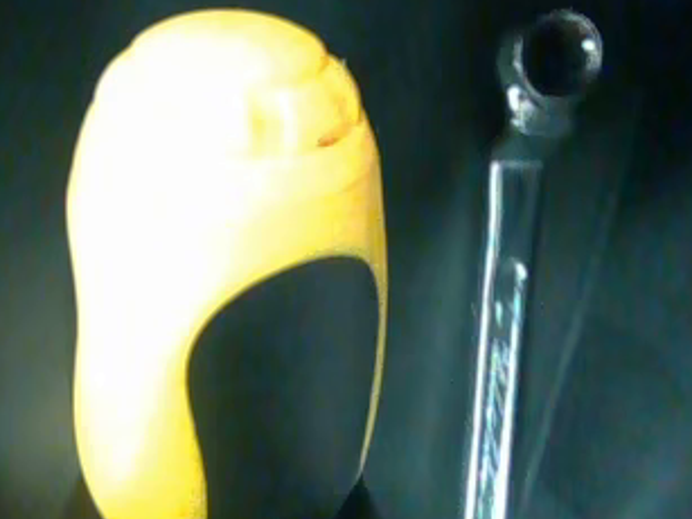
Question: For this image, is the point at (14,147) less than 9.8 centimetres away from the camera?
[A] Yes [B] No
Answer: B

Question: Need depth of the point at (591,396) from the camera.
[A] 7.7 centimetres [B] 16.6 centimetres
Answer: B

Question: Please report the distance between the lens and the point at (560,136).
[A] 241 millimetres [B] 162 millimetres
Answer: B

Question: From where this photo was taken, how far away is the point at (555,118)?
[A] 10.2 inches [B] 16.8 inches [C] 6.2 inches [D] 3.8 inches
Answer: C

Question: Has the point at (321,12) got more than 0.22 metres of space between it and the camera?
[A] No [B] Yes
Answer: A

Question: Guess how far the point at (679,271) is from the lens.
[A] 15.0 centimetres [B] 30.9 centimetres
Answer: A

